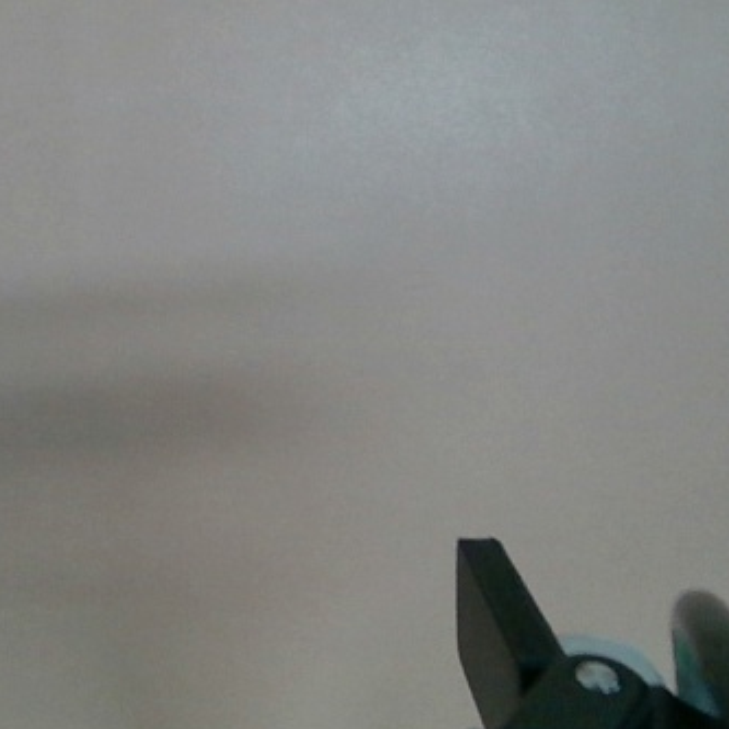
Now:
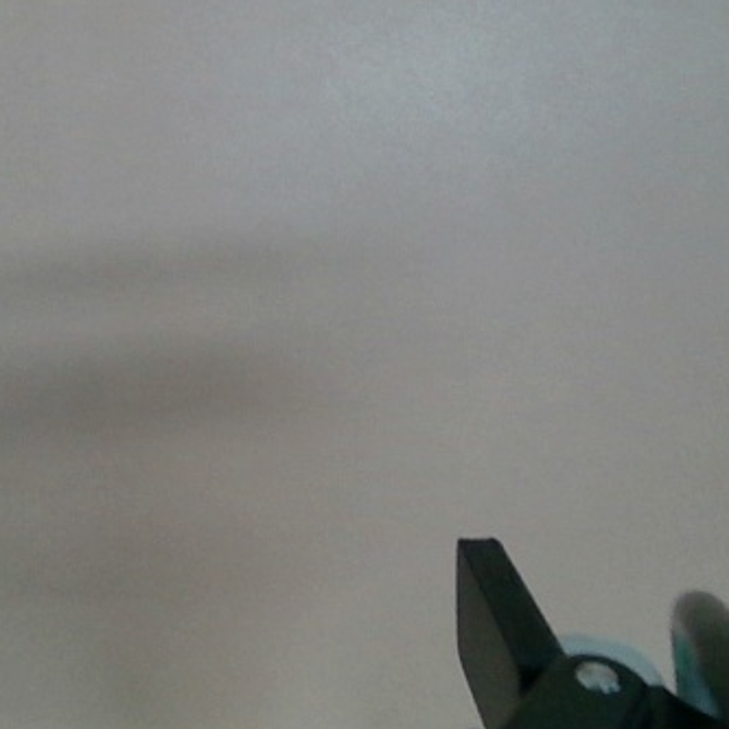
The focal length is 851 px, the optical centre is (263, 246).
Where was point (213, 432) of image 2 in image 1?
[223, 438]
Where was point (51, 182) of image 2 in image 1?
[70, 192]
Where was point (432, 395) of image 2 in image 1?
[437, 404]
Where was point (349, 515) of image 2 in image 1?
[354, 521]
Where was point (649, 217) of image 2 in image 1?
[648, 234]
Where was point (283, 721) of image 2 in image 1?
[287, 726]
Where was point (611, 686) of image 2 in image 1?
on the gripper
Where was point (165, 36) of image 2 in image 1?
[183, 53]
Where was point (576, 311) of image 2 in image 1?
[578, 324]
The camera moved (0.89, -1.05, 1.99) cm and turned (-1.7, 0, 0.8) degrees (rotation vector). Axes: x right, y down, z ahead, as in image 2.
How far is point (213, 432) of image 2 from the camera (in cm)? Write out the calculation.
Same point in image 1: (223, 438)
Lens distortion: small
With the camera's turn undone = (223, 438) rotated by (1.7, 0, -0.8) degrees = (226, 412)
Shift in y = 412 - 432 = -20 px
Pixels from centre = 412 - 246 = 166 px
Depth = (focal length * move down - pixels from centre * move ahead) / shift = (851 * (-1.05) - 166 * 1.99) / (-20) = (-893.55 - 330.34) / (-20) = -1223.89 / (-20) = 61.2 cm
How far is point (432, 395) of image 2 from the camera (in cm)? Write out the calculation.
Same point in image 1: (437, 404)
Lens distortion: small
With the camera's turn undone = (437, 404) rotated by (1.7, 0, -0.8) degrees = (438, 376)
Shift in y = 376 - 395 = -19 px
Pixels from centre = 376 - 246 = 130 px
Depth = (focal length * move down - pixels from centre * move ahead) / shift = (851 * (-1.05) - 130 * 1.99) / (-19) = (-893.55 - 258.7) / (-19) = -1152.25 / (-19) = 60.6 cm
